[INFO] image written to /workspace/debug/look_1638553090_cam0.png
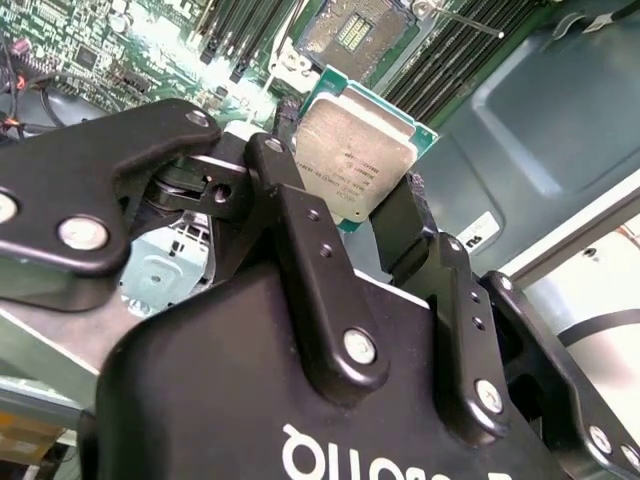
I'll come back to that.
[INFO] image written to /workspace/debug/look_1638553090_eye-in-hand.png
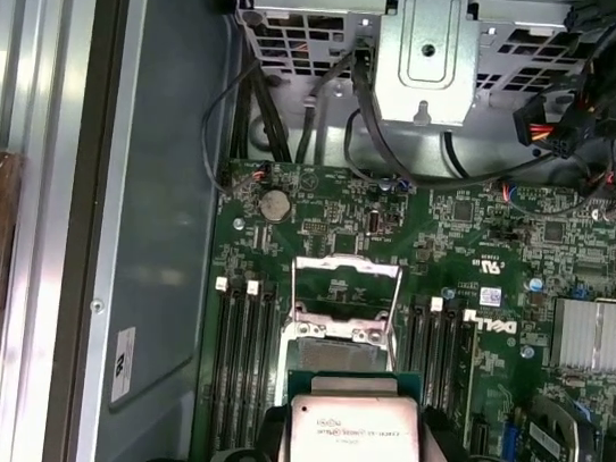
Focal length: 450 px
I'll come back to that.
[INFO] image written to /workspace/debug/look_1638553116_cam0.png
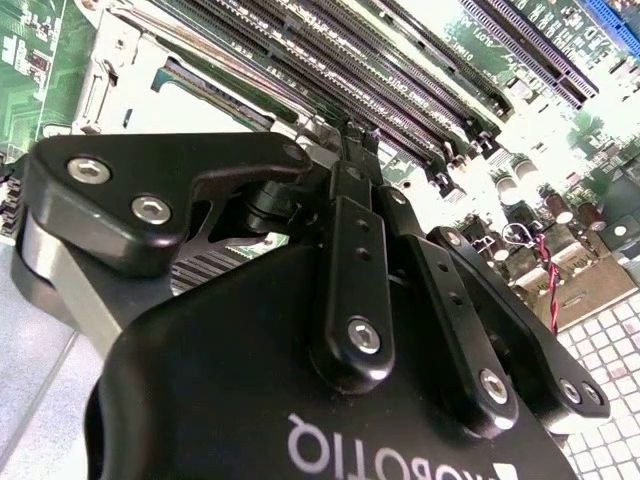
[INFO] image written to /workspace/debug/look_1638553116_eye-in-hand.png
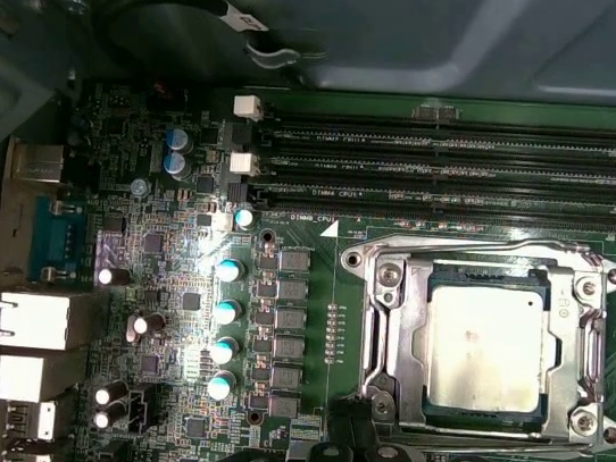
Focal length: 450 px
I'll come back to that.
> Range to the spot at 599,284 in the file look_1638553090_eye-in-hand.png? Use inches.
11.3 inches
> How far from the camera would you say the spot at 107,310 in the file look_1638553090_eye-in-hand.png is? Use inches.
6.1 inches
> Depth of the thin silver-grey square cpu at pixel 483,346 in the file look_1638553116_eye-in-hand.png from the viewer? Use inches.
6.0 inches
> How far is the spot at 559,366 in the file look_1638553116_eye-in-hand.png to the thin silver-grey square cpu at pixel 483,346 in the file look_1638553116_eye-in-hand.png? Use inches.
1.1 inches
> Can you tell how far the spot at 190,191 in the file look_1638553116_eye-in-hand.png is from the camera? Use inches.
6.7 inches
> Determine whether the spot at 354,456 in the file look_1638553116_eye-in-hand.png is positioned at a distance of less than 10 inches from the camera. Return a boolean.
true
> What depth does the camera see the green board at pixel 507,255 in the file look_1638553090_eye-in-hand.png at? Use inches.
11.5 inches
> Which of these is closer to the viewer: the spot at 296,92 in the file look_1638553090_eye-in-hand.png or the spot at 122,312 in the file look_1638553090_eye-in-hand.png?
the spot at 122,312 in the file look_1638553090_eye-in-hand.png
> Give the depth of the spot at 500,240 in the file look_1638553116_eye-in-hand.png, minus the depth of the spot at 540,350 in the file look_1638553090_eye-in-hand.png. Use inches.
-4.9 inches
